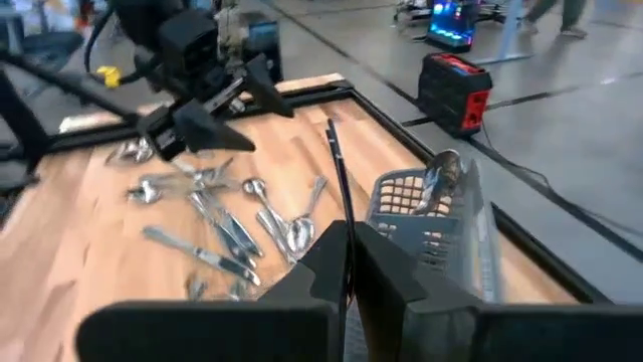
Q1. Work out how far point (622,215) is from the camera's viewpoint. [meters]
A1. 1.472 meters.

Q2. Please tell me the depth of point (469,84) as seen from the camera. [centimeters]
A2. 182.2 centimeters.

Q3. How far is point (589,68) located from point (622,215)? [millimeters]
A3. 2001 millimeters.

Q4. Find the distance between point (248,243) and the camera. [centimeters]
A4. 48.2 centimeters.

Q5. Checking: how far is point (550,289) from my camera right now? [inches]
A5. 16.0 inches.

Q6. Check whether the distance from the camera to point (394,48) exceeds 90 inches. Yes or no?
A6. Yes.

